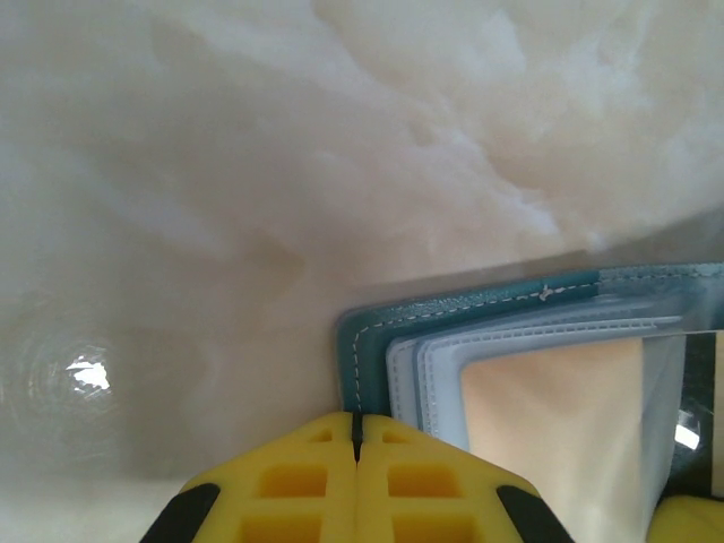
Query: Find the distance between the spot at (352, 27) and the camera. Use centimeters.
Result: I'd estimate 7.4 cm.
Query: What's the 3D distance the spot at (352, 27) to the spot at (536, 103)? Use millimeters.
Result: My estimate is 38 mm.
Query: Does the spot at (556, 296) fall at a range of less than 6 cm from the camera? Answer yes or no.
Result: no
